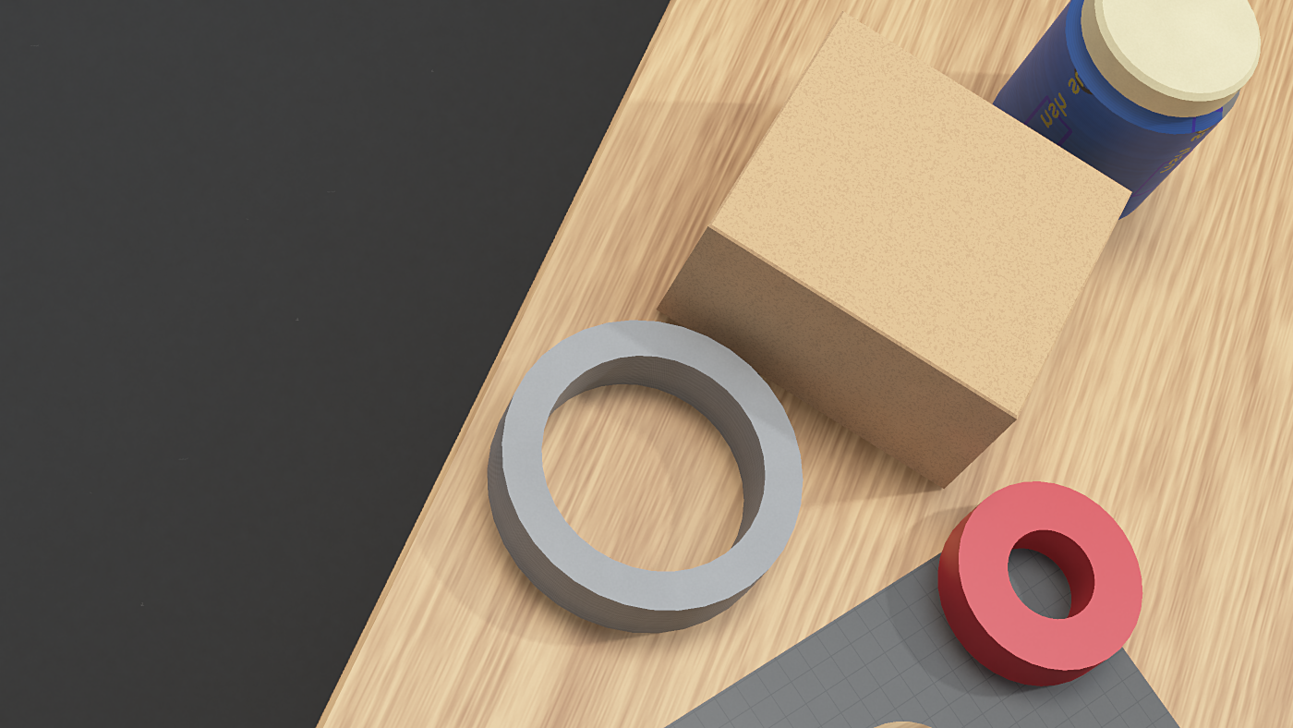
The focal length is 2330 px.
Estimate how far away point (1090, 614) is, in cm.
78.8
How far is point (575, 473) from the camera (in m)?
0.781
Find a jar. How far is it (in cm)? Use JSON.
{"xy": [1134, 82], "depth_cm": 79.4}
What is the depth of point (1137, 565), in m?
0.801
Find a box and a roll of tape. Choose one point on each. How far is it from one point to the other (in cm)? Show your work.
Box: at (899, 253), depth ≈ 77.2 cm
Roll of tape: at (696, 384), depth ≈ 79.0 cm
Difference in the image plane ≈ 8.0 cm
Depth difference = 79.0 − 77.2 = 1.8 cm
Straight-line distance = √(difference in the image plane² + depth difference²) = √(8.0² + 1.8²) = 8.2 cm
